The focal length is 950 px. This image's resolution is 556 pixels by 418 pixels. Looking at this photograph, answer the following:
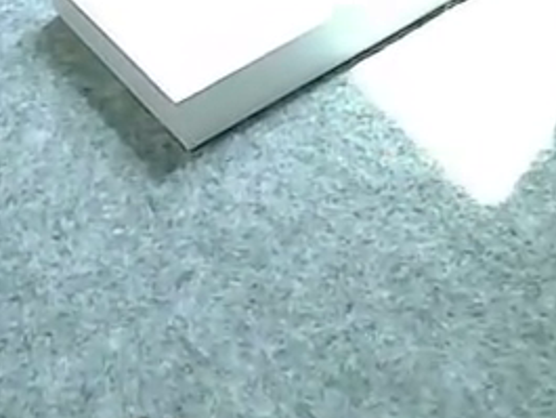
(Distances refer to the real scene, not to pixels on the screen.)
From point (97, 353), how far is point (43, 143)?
9.2 cm

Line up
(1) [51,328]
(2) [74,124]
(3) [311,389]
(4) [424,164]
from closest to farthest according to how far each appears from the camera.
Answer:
(3) [311,389] → (1) [51,328] → (4) [424,164] → (2) [74,124]

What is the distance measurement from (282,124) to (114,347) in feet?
0.32

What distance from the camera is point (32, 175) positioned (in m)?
0.32

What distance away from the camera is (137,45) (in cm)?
32.0

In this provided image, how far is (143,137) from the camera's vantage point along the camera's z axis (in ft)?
1.06

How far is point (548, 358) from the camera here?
0.814 feet

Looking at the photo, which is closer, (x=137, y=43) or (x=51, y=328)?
(x=51, y=328)

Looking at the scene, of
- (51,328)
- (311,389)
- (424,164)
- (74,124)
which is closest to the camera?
(311,389)

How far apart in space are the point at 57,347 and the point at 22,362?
11 millimetres

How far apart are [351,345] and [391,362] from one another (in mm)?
12

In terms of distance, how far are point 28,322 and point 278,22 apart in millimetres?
128

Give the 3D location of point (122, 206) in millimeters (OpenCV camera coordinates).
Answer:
(-50, -1, 302)

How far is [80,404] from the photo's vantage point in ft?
0.83

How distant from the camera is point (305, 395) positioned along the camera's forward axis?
24.8 centimetres

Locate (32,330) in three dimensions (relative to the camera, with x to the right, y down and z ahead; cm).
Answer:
(-7.2, 3.6, 27.3)

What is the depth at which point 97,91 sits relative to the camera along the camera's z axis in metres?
0.34

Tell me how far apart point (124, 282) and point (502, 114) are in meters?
0.13

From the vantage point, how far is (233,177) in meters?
0.30

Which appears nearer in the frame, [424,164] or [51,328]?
[51,328]

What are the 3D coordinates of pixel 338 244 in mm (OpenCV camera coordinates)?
(18, 11, 281)

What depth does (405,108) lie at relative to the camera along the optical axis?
31.6 cm

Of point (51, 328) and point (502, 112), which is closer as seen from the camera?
point (51, 328)
